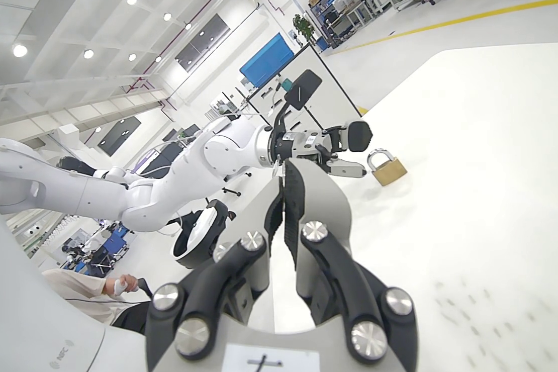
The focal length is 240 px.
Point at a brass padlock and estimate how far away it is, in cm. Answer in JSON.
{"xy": [390, 170], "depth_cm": 37.7}
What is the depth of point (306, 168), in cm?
11.3
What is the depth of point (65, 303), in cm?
35.4
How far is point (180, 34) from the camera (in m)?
5.702
